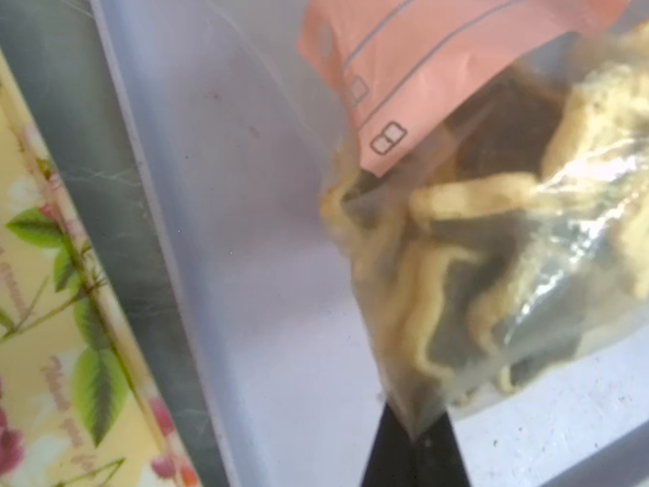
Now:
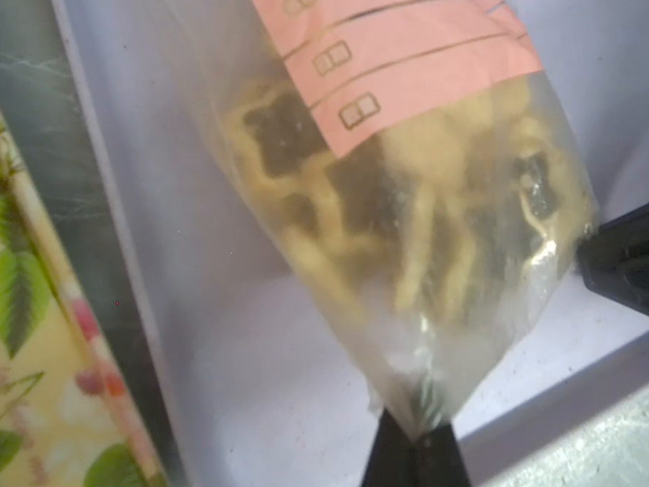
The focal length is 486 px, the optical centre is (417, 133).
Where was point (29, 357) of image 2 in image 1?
[112, 445]
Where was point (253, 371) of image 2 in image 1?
[305, 453]
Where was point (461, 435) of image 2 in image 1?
out of view
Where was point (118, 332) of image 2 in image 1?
[186, 419]
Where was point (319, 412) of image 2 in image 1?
out of view
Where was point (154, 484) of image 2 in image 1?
out of view
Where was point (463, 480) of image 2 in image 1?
on the gripper
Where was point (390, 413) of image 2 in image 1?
on the gripper
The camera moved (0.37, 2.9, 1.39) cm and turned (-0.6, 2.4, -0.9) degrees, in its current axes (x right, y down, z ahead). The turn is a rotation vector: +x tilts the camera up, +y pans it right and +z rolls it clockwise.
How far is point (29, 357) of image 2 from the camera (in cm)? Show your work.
In image 1: (112, 445)
Lens distortion: small, but non-square pixels can throw off triangulation
Depth by eye ≈ 12.8 cm
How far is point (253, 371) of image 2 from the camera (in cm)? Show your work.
In image 1: (305, 453)
Lens distortion: small, but non-square pixels can throw off triangulation
Depth by eye ≈ 13.9 cm
